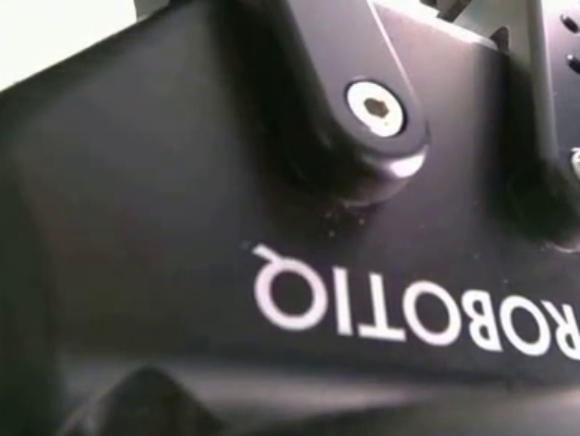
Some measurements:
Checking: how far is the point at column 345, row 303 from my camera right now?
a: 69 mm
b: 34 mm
a
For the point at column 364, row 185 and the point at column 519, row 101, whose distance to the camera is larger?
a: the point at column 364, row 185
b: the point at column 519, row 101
b
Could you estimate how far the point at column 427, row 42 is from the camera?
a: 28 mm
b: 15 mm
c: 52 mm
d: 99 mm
d
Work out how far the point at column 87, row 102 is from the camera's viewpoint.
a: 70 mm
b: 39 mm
a
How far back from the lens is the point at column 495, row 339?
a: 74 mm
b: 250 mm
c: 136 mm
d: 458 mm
a
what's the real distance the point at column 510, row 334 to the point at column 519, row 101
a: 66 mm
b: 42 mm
b
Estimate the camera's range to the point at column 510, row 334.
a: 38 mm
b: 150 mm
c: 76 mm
c
